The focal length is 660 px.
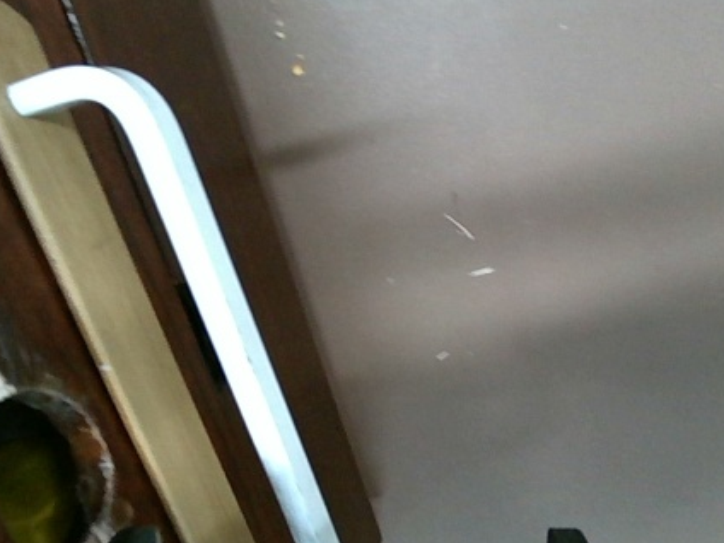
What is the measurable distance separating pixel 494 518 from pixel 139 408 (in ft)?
0.792

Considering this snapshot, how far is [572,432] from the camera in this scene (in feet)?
1.072

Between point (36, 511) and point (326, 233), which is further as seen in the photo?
point (326, 233)

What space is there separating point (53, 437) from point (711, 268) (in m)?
0.269

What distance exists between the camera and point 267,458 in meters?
0.176

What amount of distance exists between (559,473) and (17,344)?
0.275m

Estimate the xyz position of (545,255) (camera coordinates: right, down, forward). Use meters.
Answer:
(0.085, -0.007, 0.302)

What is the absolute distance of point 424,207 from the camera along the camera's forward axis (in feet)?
1.002

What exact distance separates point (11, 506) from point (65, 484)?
0.015 meters

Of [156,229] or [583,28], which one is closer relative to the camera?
[156,229]

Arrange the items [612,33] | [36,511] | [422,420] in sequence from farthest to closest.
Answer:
[422,420] → [612,33] → [36,511]

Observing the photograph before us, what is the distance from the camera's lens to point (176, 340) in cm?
19.9

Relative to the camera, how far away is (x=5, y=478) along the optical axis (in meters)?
0.145

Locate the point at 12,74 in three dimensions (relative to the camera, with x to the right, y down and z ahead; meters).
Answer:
(-0.081, -0.046, 0.160)

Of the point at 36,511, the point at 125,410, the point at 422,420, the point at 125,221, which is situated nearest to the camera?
the point at 36,511

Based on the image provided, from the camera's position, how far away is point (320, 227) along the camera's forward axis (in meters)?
0.317

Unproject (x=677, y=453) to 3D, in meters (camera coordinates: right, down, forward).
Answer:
(0.158, 0.091, 0.320)

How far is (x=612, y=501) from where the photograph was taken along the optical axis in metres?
0.335

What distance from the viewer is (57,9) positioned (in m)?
0.189

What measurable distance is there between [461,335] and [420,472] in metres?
0.083

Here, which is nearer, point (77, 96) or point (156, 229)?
point (77, 96)

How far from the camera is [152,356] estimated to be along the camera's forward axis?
0.604 ft
